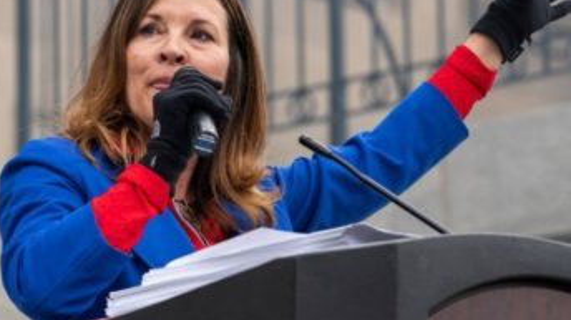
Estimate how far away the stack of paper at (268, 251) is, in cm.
464.0
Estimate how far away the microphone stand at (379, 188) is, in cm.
514.4
